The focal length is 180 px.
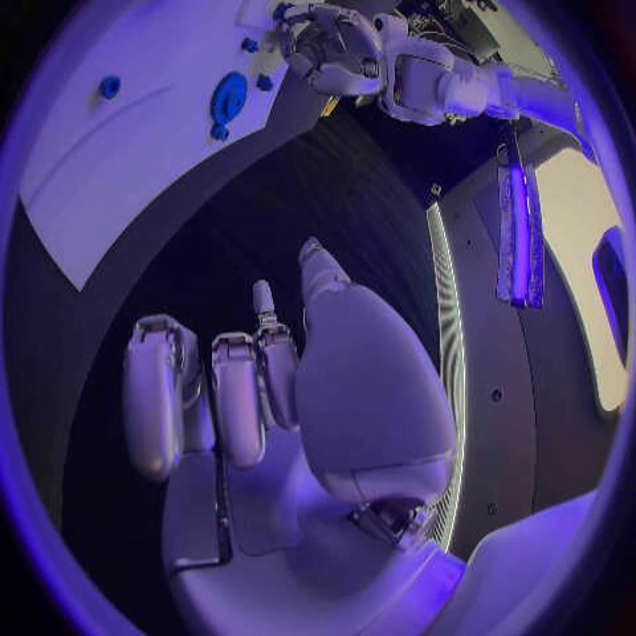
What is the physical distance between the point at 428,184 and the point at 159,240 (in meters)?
3.177

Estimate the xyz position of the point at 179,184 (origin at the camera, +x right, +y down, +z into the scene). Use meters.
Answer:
(-0.195, -0.156, 0.190)

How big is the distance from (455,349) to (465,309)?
0.327 metres

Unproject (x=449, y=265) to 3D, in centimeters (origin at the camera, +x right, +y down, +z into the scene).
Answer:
(147.5, -45.4, 156.9)

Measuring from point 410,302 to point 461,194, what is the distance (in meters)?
1.938

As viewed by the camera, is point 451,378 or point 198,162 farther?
point 451,378

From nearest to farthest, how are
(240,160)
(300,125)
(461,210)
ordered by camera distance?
(240,160) → (300,125) → (461,210)

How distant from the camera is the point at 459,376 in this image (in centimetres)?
105.8

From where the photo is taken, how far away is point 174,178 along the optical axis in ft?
0.551

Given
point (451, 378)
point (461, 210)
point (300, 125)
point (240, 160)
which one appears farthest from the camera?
point (461, 210)

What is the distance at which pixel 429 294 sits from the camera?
4.688ft

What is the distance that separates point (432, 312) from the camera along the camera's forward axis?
1372 millimetres

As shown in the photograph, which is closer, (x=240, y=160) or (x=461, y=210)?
(x=240, y=160)

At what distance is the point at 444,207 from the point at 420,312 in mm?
1787

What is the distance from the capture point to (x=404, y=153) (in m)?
2.039

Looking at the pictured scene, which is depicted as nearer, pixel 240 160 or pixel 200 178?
pixel 200 178

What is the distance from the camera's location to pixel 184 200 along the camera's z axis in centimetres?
22.6

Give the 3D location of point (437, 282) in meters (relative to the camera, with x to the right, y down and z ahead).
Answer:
(1.331, -0.302, 1.625)

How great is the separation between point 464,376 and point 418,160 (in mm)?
2471

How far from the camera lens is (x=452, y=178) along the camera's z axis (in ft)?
6.020

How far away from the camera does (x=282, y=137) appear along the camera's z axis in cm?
42.3

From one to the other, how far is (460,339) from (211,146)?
1.718 meters

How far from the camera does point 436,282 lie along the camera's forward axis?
5.391ft
